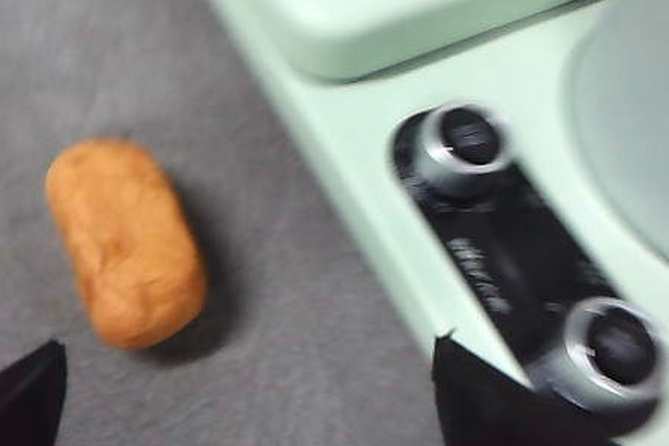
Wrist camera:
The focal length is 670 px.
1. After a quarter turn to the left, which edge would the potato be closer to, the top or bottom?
bottom
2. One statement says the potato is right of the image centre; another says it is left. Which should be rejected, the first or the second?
the first
